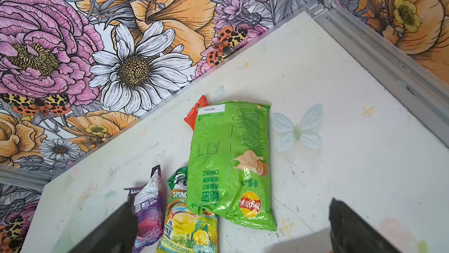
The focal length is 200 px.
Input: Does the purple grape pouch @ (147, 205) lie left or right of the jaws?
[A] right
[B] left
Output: [B]
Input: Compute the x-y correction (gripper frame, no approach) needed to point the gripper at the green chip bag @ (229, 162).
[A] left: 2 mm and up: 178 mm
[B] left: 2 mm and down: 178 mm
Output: [B]
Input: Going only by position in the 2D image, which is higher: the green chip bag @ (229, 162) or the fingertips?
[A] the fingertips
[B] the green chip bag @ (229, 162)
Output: [B]
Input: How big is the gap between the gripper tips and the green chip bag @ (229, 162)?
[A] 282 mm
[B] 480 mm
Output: [A]
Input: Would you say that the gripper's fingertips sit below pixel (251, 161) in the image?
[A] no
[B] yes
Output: [B]
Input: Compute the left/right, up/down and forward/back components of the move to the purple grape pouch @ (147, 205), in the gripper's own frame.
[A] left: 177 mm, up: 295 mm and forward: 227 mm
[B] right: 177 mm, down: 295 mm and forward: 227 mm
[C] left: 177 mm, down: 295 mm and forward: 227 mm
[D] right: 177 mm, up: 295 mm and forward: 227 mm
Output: [C]
